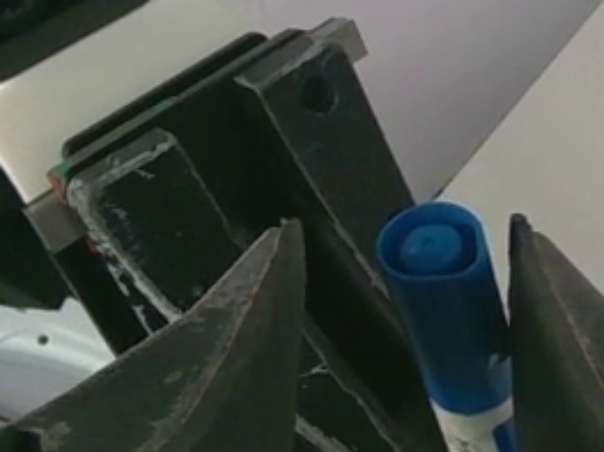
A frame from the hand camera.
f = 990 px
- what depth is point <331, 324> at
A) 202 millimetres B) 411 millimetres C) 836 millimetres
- A) 202 millimetres
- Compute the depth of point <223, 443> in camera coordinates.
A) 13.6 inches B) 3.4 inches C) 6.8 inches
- B) 3.4 inches
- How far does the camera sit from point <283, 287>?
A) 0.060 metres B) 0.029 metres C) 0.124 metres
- C) 0.124 metres
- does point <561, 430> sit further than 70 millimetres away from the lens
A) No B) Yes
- B) Yes
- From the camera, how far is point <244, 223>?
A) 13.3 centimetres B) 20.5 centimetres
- B) 20.5 centimetres
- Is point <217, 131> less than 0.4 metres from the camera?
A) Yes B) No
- A) Yes
